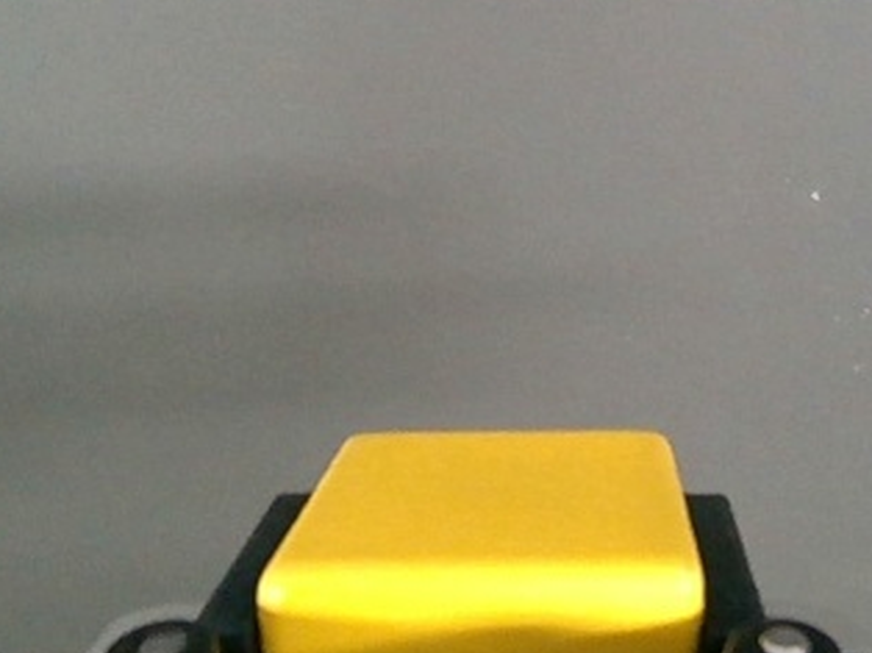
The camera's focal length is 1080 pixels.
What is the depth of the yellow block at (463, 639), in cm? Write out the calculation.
Actual size ~ 4.8 cm
Opposite edges: (265, 639), (695, 639)
Size in the image = 695 - 265 = 430 px
Depth = focal length * actual size / size in the image = 1080 * 4.8 / 430 = 12.1 cm
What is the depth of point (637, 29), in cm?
52.9
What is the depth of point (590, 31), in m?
0.529
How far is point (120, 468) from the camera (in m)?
0.597
